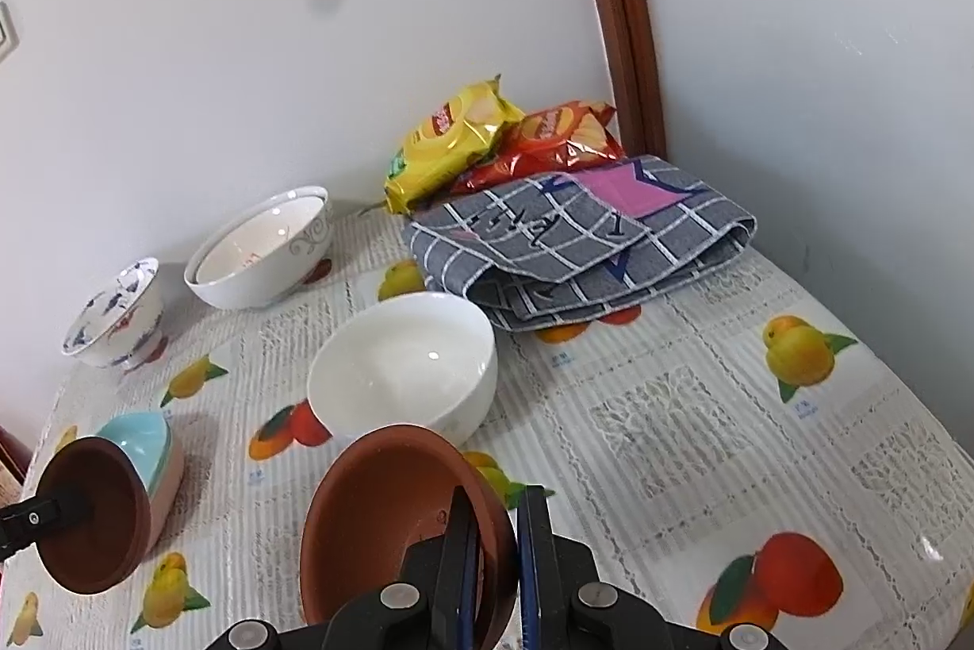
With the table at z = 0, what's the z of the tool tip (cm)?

13.1

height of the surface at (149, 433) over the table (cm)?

2.6

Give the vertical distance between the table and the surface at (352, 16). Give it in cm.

24.8

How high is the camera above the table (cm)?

24.8

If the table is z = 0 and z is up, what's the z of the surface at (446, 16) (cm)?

20.7

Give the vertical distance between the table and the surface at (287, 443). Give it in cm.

0.0

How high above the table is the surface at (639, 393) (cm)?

0.0

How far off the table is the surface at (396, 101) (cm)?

11.5

